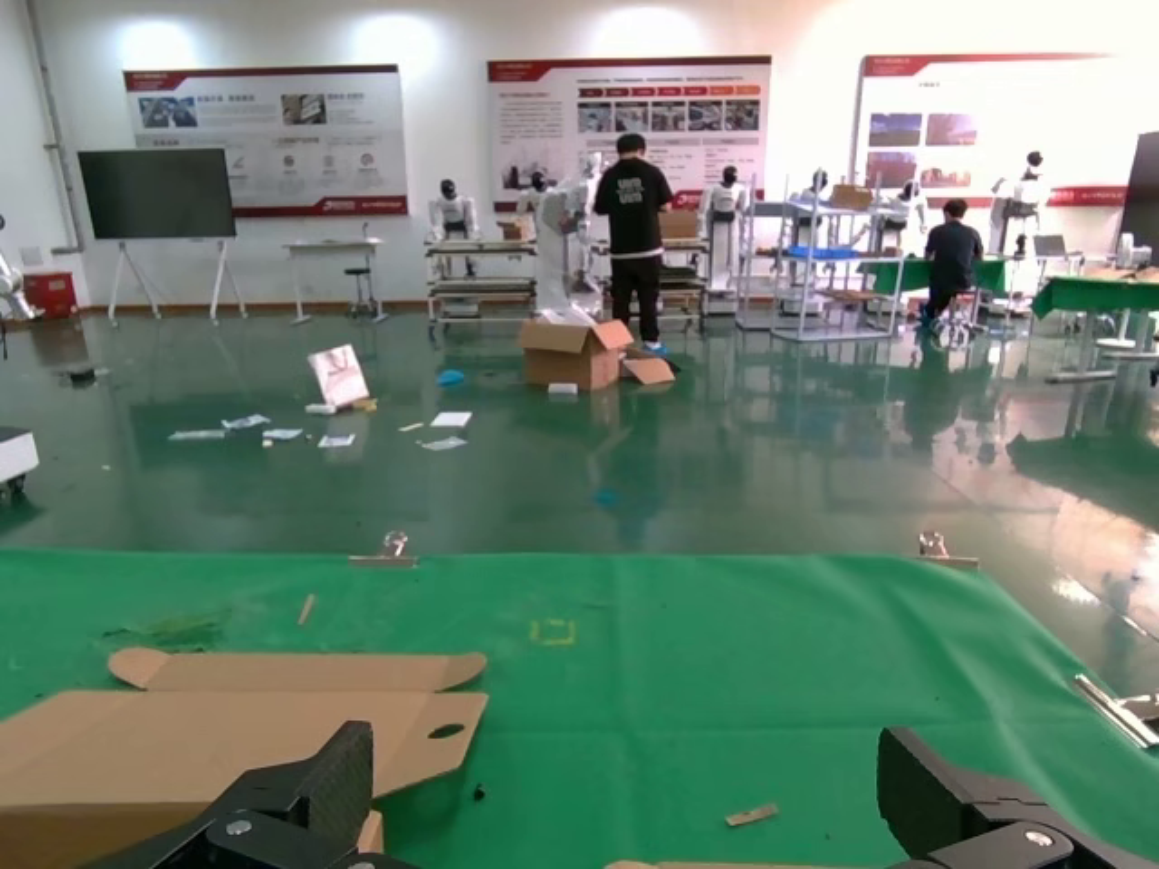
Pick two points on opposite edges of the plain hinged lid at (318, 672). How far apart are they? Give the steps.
Physical size ≈ 29.7 cm
Edge pixels: (109, 668), (476, 676)
Apparent size = √((476 − 109)² + (676 − 668)²) = 367 px
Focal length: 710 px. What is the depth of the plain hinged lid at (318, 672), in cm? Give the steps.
Distance = focal length × physical size ÷ apparent size = 710 × 29.7 ÷ 367 = 57.5 cm
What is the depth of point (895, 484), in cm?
338.3
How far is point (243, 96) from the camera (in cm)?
665.8
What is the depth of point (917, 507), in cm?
313.3
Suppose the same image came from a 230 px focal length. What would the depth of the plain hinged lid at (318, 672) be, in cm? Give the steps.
Distance = focal length × physical size ÷ apparent size = 230 × 29.7 ÷ 367 = 18.6 cm
